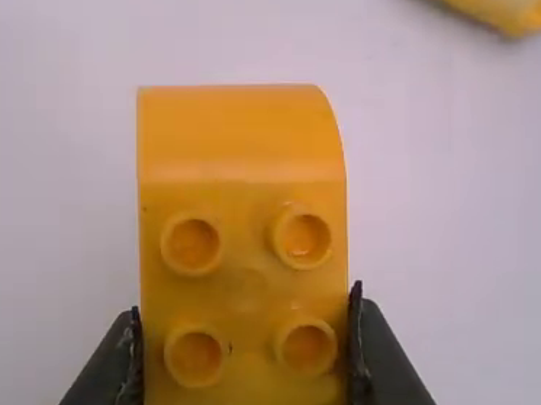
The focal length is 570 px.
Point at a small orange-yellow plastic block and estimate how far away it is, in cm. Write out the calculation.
Location: (242, 179)
Edges: (142, 269), (347, 265)
Span in pixels = √((347 − 142)² + (269 − 265)²) = 205 px
Real span ≈ 3.0 cm
Distance = focal length × real span / span in pixels = 570 × 3.0 / 205 = 8.3 cm
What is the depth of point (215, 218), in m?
0.08
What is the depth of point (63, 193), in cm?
19.3
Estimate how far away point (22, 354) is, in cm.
18.5
